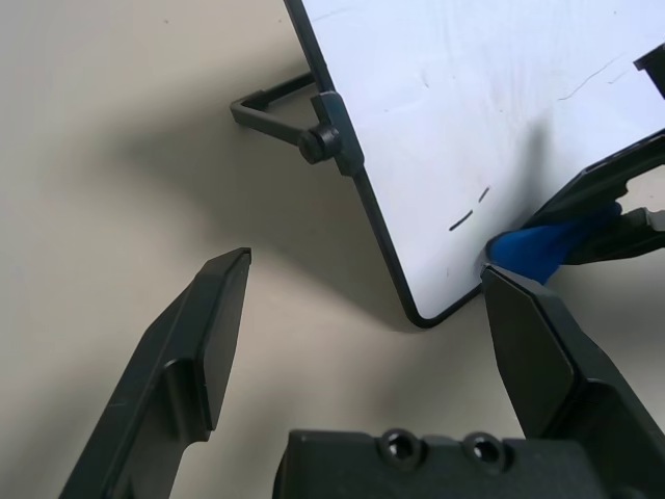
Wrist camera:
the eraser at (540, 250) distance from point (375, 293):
0.097 metres
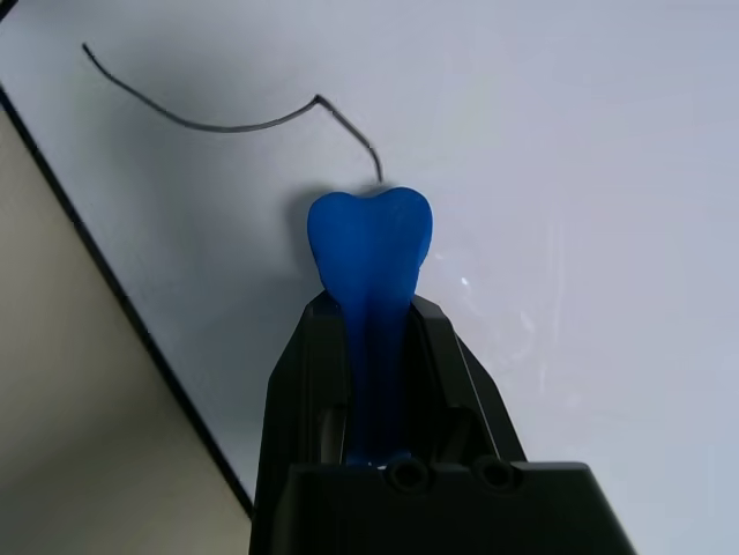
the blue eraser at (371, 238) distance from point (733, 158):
0.129 metres
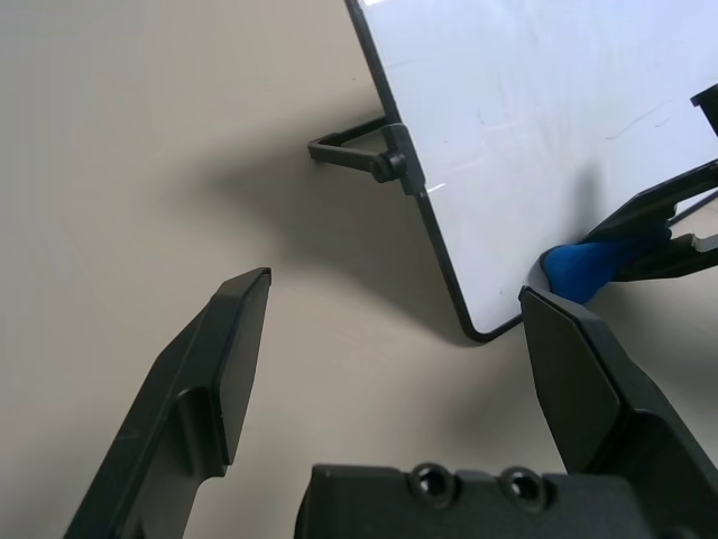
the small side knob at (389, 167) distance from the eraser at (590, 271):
0.140 metres
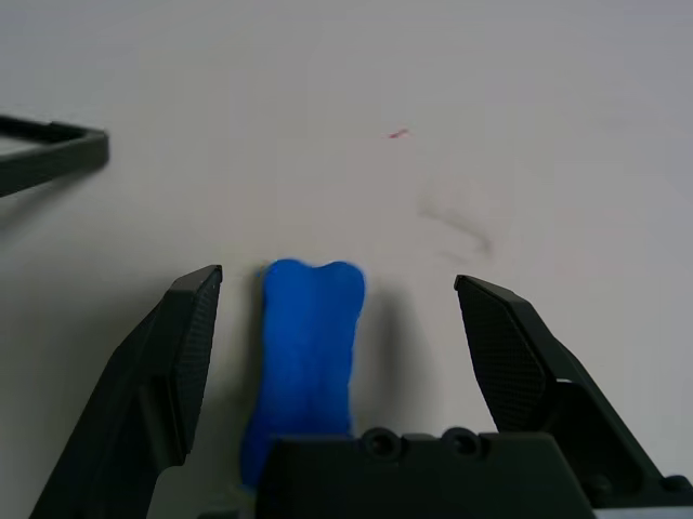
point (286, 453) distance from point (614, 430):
0.061 metres
